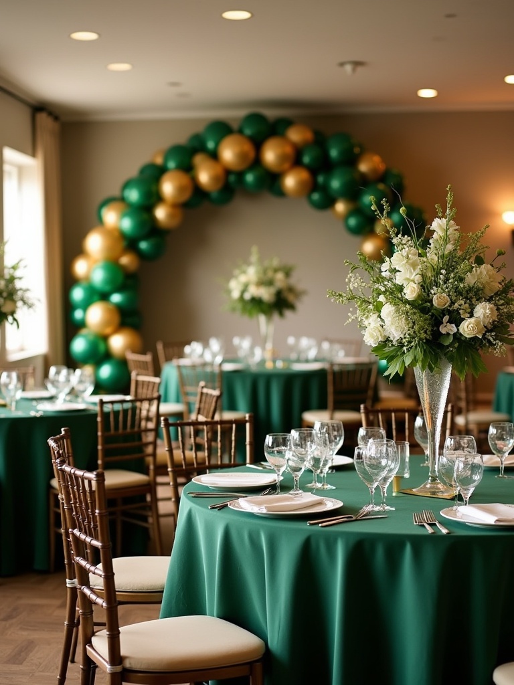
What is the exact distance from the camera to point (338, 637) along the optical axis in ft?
7.84

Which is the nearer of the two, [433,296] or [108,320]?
[433,296]

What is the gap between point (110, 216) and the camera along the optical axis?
8.95 meters

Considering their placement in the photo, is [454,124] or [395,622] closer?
[395,622]

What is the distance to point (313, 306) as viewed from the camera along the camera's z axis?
9.83 meters

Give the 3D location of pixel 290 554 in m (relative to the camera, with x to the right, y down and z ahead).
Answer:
(0.09, 0.59, 2.44)

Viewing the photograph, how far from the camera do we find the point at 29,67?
24.9ft

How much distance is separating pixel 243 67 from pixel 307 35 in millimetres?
1160

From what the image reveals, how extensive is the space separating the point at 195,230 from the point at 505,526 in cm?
784

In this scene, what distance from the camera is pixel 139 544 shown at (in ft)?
17.2

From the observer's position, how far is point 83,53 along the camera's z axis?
7105 millimetres

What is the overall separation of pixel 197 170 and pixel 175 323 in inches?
77.0

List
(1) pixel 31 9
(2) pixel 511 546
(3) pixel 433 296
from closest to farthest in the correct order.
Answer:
1. (2) pixel 511 546
2. (3) pixel 433 296
3. (1) pixel 31 9

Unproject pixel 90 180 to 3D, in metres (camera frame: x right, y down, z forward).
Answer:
(-1.87, -1.83, 9.89)

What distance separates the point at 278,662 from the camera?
2.48 m

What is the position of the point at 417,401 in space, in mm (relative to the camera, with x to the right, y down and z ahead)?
(1524, 561, 8320)

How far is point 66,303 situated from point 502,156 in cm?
508

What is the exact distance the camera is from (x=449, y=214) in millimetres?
2883

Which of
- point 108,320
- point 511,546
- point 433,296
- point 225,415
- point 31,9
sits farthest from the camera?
point 108,320

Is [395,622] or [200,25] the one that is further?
[200,25]

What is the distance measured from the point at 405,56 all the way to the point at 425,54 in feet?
0.56

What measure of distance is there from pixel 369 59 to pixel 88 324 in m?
3.70

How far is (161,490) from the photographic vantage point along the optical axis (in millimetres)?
6973
